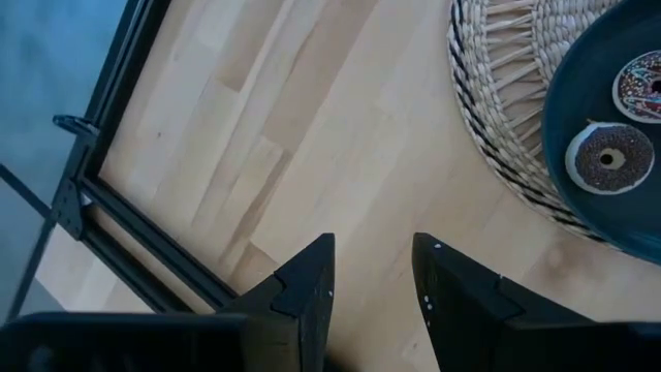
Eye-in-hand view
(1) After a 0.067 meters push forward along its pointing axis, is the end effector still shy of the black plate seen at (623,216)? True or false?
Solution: true
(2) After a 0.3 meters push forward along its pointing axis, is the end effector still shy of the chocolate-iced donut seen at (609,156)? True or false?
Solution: false
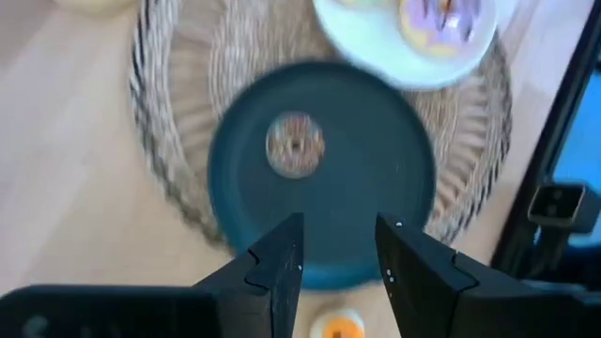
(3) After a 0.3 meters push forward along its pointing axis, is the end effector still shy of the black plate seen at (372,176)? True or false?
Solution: false
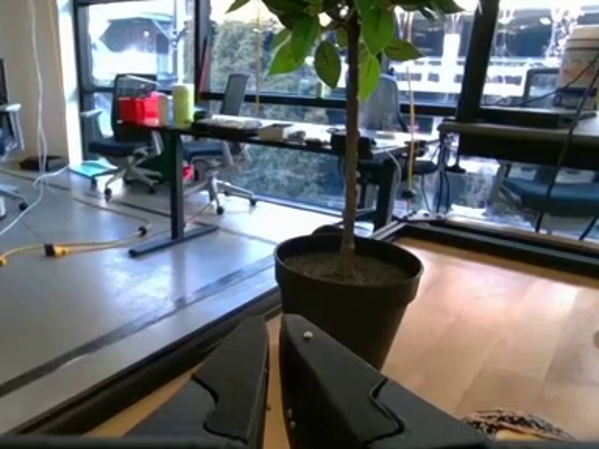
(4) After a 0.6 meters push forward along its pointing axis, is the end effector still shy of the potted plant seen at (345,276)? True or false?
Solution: false
